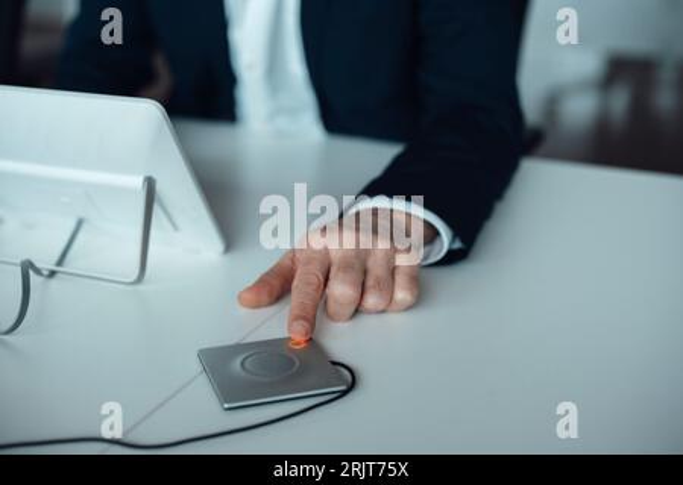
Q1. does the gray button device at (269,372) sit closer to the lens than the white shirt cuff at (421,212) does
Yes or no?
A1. yes

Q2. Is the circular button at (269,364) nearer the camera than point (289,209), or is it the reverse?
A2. the circular button at (269,364)

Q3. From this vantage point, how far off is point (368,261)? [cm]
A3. 96.1 centimetres

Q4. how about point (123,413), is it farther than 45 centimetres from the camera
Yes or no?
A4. yes

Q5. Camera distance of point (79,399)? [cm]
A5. 82.7 centimetres

